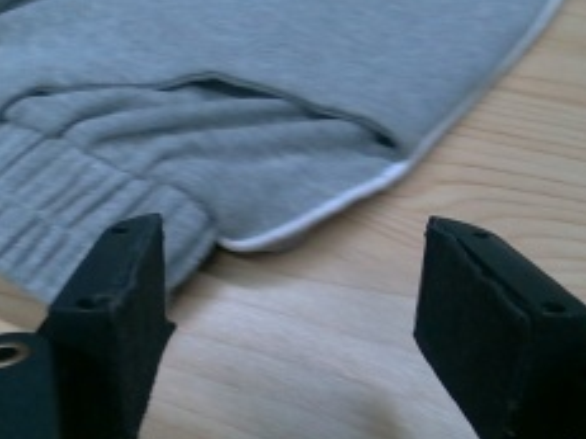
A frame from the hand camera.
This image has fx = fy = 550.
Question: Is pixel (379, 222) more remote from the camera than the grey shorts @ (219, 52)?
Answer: no

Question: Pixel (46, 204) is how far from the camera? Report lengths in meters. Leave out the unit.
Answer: 0.135

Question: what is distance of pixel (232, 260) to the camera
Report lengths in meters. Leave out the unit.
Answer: 0.145

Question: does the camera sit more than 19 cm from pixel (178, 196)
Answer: no

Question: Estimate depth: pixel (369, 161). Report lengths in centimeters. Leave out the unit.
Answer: 15.9

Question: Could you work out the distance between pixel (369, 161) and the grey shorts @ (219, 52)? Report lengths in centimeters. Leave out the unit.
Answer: 6.7

